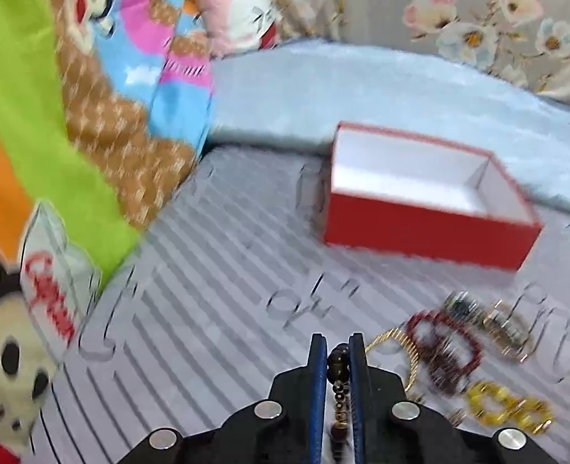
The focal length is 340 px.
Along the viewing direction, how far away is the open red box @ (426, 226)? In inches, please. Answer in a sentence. Relative to the camera, the open red box @ (426, 226) sits at a depth of 12.2 inches.
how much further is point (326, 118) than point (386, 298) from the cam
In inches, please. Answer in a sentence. From the camera, point (326, 118) is more distant than point (386, 298) by 9.2 inches.
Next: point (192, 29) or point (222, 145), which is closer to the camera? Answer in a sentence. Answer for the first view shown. Of point (192, 29) and point (222, 145), the shallower in depth is point (222, 145).
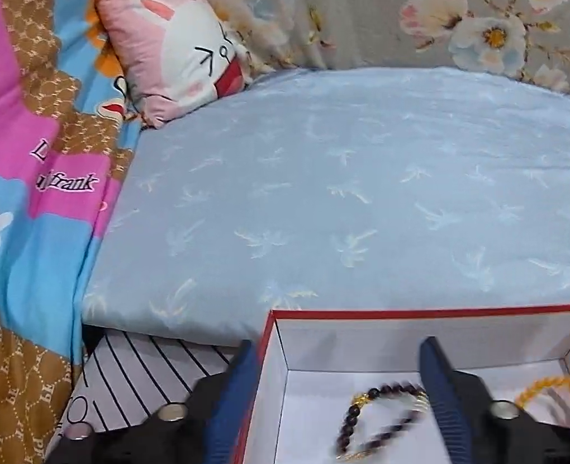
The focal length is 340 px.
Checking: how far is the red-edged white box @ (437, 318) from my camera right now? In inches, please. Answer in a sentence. The estimated depth of the red-edged white box @ (437, 318) from the camera is 7.3 inches.
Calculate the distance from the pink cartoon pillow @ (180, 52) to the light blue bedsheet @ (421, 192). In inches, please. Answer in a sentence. Taking depth into account, the pink cartoon pillow @ (180, 52) and the light blue bedsheet @ (421, 192) are 23.1 inches apart.
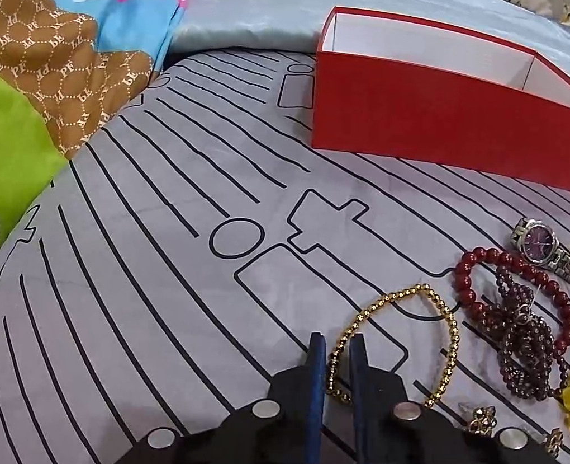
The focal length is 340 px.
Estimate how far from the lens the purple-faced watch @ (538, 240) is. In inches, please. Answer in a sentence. The purple-faced watch @ (538, 240) lies at roughly 5.8 inches from the camera.
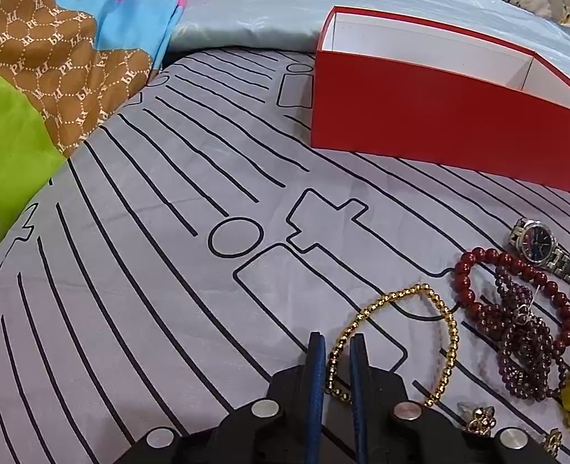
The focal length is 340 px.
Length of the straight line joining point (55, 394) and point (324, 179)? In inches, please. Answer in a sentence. The direct distance between point (55, 394) and point (324, 179) works out to 6.9 inches.
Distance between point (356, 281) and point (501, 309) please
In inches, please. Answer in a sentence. Between point (356, 281) and point (501, 309), the distance is 2.6 inches.
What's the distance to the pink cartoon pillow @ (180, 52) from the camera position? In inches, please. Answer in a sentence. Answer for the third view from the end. Seen from the camera, the pink cartoon pillow @ (180, 52) lies at a depth of 25.4 inches.
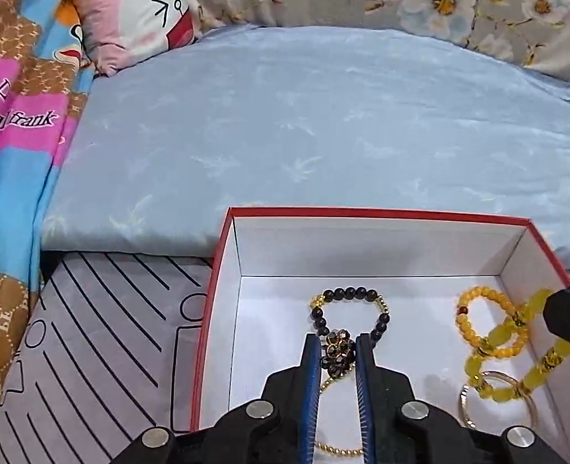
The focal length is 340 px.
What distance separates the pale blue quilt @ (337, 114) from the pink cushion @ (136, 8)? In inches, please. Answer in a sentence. The distance from the pale blue quilt @ (337, 114) to the pink cushion @ (136, 8) is 21.1 inches.
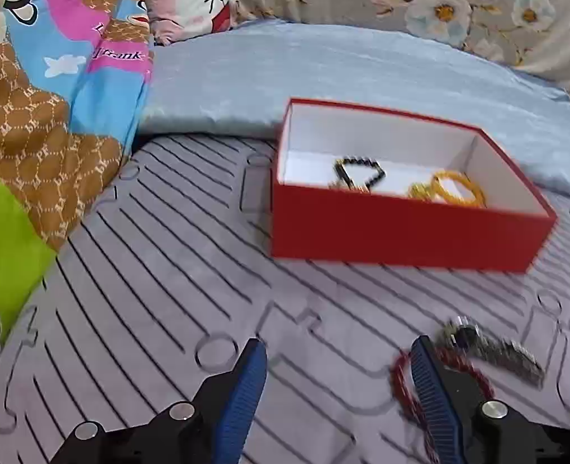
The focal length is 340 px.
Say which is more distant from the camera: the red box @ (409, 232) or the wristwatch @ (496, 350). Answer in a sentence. Out of the red box @ (409, 232) and the wristwatch @ (496, 350), the one further from the camera is the red box.
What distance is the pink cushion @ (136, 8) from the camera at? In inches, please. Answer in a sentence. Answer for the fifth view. As far as I can tell, the pink cushion @ (136, 8) is 22.5 inches from the camera.
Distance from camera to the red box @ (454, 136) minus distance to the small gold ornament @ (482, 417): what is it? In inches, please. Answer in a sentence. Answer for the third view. Behind the small gold ornament @ (482, 417), at a greater camera distance, sits the red box @ (454, 136), by 3.6 inches.
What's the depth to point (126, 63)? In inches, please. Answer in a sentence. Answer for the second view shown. Relative to the camera, point (126, 63) sits at a depth of 24.1 inches.
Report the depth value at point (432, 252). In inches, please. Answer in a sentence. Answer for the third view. The distance between the lens and point (432, 252) is 6.2 inches.
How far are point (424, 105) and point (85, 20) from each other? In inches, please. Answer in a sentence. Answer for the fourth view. distance from point (424, 105) to point (85, 20) is roughly 14.3 inches
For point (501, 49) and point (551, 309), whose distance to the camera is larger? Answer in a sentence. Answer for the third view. As for point (501, 49) and point (551, 309), the farther away is point (501, 49).
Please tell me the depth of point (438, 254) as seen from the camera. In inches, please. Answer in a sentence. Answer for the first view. As far as I can tell, point (438, 254) is 13.0 inches from the camera.
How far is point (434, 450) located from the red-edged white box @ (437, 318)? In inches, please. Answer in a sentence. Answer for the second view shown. Measured point to point, point (434, 450) and the red-edged white box @ (437, 318) are 3.4 inches apart.
